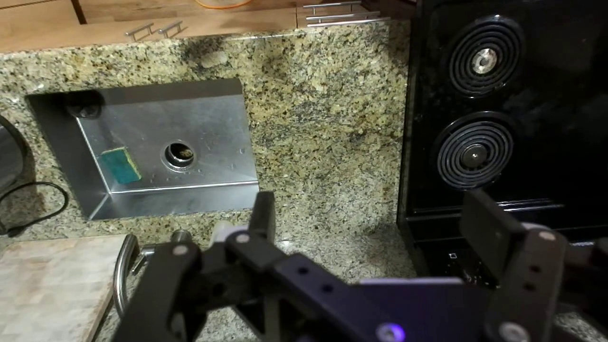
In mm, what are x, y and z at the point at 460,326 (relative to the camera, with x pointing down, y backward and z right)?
(36, -81, 36)

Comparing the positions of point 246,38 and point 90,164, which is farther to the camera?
point 90,164

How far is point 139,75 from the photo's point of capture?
0.802m

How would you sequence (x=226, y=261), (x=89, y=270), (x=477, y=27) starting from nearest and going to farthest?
(x=226, y=261) → (x=477, y=27) → (x=89, y=270)

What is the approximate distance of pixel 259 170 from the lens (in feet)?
3.101

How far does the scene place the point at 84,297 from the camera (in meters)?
0.869

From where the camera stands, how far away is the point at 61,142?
36.26 inches

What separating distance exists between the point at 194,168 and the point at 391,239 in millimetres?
656

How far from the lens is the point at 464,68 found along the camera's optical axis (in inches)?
30.74

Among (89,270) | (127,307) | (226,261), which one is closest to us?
(127,307)

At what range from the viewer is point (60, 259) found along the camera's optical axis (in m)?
0.974

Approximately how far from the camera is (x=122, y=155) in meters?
1.061

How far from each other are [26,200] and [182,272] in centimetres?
112.9

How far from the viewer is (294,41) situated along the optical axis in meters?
0.782

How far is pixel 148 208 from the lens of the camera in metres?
1.058

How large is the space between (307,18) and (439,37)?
12.57 inches

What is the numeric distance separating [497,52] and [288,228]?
0.702 meters

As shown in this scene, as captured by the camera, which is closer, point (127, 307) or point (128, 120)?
point (127, 307)

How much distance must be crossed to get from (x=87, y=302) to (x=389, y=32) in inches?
38.03

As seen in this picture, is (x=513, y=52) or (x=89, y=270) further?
(x=89, y=270)

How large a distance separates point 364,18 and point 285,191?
48.6cm

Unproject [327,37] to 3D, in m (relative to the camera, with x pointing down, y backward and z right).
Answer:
(-0.300, -0.781, 0.049)

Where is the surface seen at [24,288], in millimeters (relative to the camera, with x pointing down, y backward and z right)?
(302, -902, -727)
